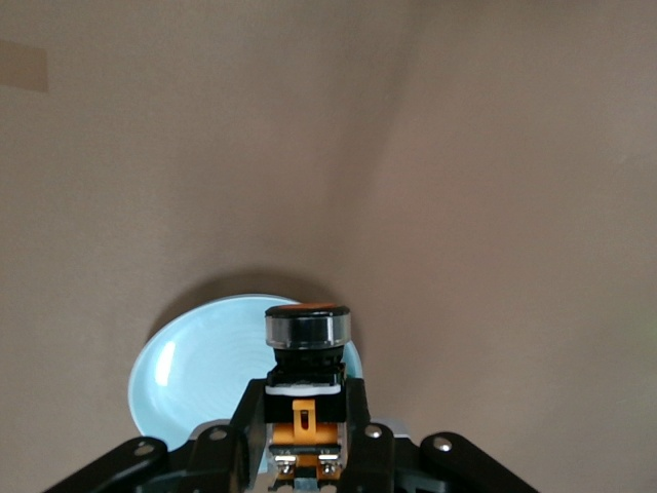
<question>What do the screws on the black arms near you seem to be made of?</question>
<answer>They seem to be made of shiny metal.</answer>
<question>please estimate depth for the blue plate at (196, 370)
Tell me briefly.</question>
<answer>32.5 cm, roughly.</answer>
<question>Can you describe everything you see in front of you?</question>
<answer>I see a light blue, round, glossy dish resting on a plain brownish surface. In front of it, at the bottom of the view, is a black mechanical assembly with orange parts, silver screws and a round black top with a silver band. The rest of the surface is mostly bare, apart from a small tan patch near the upper left edge.</answer>
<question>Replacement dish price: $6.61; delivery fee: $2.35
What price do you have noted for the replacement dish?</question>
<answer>$6.61</answer>
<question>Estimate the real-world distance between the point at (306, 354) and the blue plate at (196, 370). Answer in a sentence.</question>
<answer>The distance is about 20.6 cm.</answer>
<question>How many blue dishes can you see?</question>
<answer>Just one.</answer>
